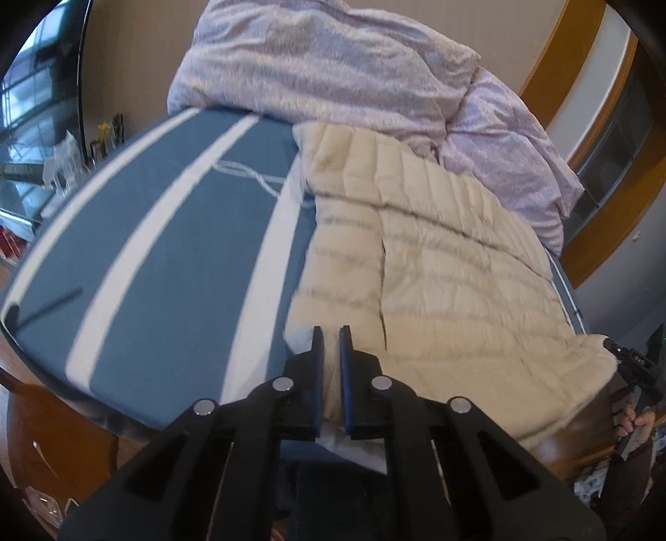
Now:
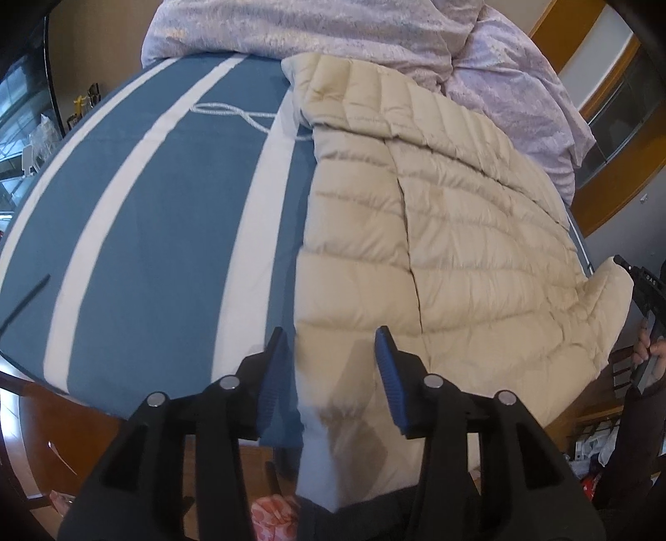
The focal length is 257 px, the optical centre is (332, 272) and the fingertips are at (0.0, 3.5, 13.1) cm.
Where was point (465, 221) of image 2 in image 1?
[437, 277]
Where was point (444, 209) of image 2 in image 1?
[419, 266]
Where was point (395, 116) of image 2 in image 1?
[386, 185]
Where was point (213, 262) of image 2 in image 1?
[228, 299]
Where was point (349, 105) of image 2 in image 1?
[347, 176]
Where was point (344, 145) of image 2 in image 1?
[340, 211]
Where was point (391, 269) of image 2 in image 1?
[364, 311]
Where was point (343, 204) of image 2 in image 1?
[332, 260]
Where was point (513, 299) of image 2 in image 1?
[477, 342]
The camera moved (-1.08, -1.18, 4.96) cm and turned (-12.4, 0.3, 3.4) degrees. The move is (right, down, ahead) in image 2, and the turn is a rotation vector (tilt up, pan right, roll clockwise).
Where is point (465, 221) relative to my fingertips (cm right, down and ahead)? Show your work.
Same point in image 1: (437, 277)
Lens distortion: too large to triangulate
Estimated depth ~ 21.2 cm
Right of the camera ~ 12.3 cm
Down from the camera ~ -4.7 cm
Offset = (right, down, depth) - fingertips = (12.3, -4.7, 21.2) - (0.0, 3.5, 13.1) = (12.3, -8.2, 8.1) cm
Between the fingers? no
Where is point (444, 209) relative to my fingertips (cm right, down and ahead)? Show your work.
Same point in image 1: (419, 266)
Lens distortion: too large to triangulate
Estimated depth ~ 21.0 cm
Right of the camera ~ 10.1 cm
Down from the camera ~ -5.7 cm
Offset = (right, down, depth) - fingertips = (10.1, -5.7, 21.0) - (0.0, 3.5, 13.1) = (10.1, -9.2, 7.9) cm
Between the fingers? no
